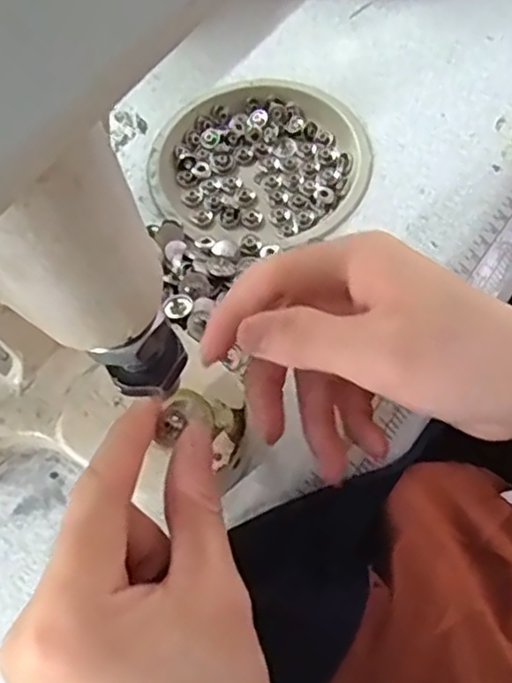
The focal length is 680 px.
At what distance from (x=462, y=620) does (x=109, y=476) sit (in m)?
0.20

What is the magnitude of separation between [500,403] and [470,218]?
0.15 m

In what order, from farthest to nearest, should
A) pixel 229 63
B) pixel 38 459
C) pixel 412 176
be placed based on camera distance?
pixel 229 63, pixel 412 176, pixel 38 459

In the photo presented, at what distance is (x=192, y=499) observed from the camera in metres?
0.23

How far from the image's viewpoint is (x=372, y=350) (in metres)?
0.23

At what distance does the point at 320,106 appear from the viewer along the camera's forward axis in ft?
1.29

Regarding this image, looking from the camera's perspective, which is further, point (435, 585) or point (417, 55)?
point (417, 55)

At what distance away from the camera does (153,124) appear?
1.294 ft

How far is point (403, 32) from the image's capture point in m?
0.41

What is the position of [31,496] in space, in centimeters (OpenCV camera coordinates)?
(-9.8, 6.8, 30.8)

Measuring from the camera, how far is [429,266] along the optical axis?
9.59 inches

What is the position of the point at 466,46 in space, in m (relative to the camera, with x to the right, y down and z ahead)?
(0.126, -0.177, 0.397)

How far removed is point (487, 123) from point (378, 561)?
24.1 cm

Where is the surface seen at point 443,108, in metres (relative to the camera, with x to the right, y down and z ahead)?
(0.107, -0.133, 0.379)

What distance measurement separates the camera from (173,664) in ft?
0.65

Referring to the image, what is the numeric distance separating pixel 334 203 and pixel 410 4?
0.15 m

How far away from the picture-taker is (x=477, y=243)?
344 mm

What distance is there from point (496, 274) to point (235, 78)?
19.1 centimetres

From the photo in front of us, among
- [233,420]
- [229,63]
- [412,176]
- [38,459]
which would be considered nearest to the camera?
[233,420]

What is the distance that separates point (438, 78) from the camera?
1.276ft

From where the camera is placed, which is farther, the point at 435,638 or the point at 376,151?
the point at 376,151

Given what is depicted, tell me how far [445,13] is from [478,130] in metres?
0.09
